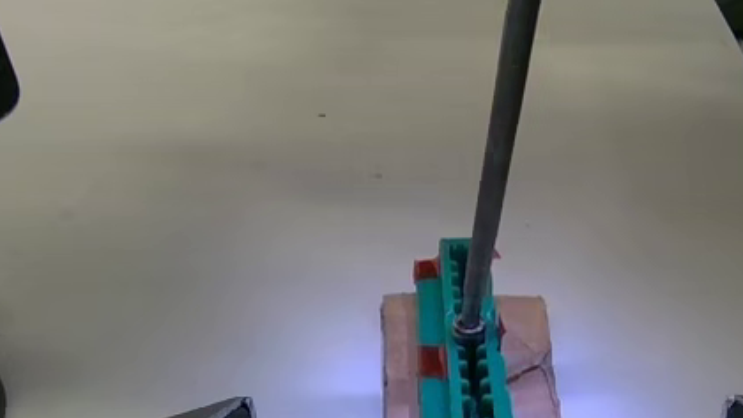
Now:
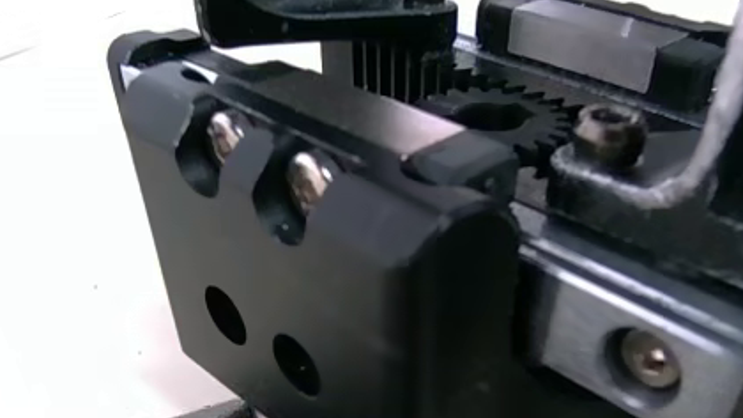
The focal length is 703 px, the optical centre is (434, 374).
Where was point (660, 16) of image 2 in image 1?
out of view
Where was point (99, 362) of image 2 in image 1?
out of view
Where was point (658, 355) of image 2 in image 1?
out of view
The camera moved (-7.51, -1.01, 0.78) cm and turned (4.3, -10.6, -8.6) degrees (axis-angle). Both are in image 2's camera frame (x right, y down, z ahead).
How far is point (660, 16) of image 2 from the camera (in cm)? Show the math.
Same point in image 1: out of view, so can't triangulate
Depth by eye: about 7.6 cm
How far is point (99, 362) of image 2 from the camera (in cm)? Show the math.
Same point in image 1: out of view, so can't triangulate
Depth by eye: about 12.8 cm
